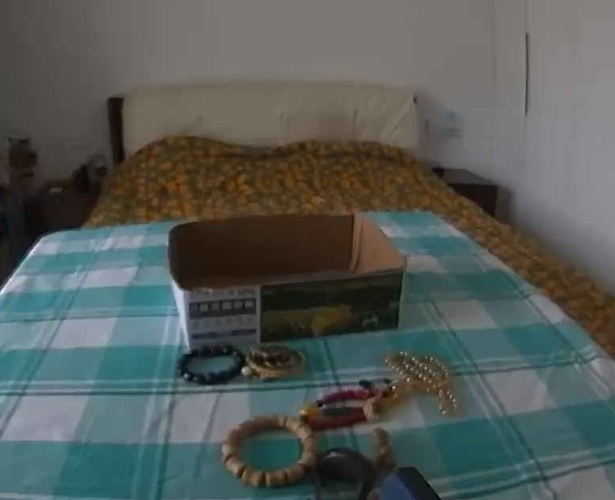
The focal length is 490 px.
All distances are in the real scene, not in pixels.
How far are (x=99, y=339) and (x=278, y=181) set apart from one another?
1857mm

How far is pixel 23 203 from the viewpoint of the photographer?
2.326m

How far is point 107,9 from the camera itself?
2.351 m

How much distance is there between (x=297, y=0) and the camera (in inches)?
101.69

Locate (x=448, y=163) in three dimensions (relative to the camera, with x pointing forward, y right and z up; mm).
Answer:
(3120, 941, 576)

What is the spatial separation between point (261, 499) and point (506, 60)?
3153 mm

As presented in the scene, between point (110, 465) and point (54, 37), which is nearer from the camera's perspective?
point (110, 465)

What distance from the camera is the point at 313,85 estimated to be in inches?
104.55

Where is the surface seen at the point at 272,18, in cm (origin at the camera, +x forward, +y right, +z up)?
(258.7, -12.2, 131.4)

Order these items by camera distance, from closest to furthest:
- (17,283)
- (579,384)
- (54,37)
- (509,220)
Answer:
(579,384)
(17,283)
(54,37)
(509,220)

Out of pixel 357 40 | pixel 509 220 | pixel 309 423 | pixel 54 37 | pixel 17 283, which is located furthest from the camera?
pixel 509 220

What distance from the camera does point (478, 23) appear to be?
285.4 cm

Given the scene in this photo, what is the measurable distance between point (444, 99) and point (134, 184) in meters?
1.970

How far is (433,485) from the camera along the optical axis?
1.259 feet

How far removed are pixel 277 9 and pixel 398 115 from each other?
90.0 cm

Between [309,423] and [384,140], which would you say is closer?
[309,423]

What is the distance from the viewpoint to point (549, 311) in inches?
27.41

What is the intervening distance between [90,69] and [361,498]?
106.85 inches

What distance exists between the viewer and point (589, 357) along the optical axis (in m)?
0.584

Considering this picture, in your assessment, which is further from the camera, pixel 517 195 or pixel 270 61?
pixel 517 195

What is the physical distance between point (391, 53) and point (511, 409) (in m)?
2.698

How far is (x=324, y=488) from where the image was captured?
375 millimetres

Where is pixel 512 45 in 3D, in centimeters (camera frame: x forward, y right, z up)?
(272.6, 135.4, 128.9)
